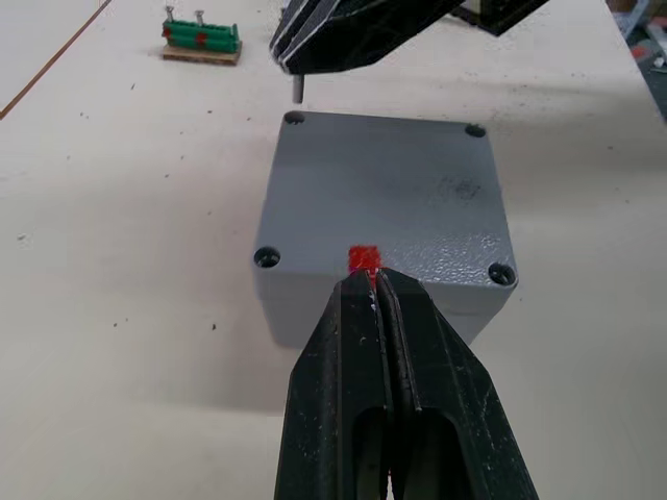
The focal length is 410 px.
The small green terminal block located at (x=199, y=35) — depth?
Roughly 10.0 in

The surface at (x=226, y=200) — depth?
Roughly 7.6 in

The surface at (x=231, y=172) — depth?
Roughly 8.1 in

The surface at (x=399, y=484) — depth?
Roughly 2.5 in

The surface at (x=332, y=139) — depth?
Roughly 5.5 in

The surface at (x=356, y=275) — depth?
Roughly 3.5 in

